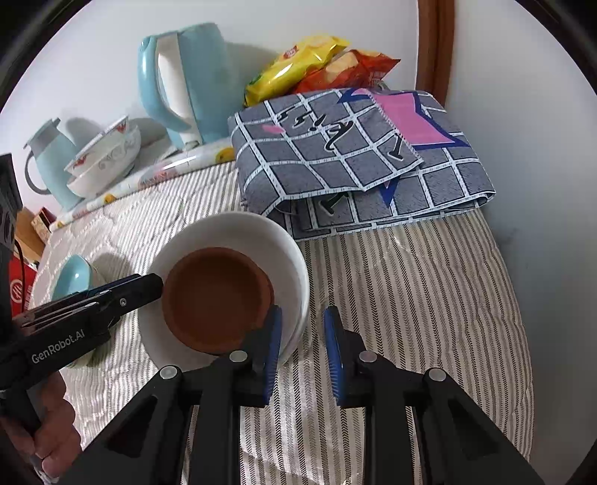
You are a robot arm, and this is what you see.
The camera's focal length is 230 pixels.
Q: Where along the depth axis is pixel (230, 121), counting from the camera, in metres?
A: Approximately 0.237 m
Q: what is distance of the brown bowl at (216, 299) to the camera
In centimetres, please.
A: Approximately 14.0 cm
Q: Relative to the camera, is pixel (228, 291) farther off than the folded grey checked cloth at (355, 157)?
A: No
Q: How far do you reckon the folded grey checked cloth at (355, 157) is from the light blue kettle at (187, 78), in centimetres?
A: Approximately 24.8 cm
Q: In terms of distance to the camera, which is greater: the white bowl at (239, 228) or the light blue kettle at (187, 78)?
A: The light blue kettle
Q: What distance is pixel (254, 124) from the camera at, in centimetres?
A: Approximately 22.1 cm
